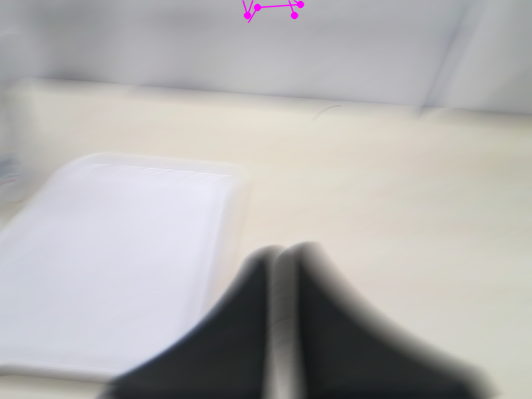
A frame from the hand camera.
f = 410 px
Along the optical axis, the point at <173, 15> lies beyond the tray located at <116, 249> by 0.245 m.
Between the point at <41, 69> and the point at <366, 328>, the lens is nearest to the point at <366, 328>.
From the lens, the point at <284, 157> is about 0.533 m away.
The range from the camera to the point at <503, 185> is 0.518 m.
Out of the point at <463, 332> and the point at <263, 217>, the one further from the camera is the point at <263, 217>.
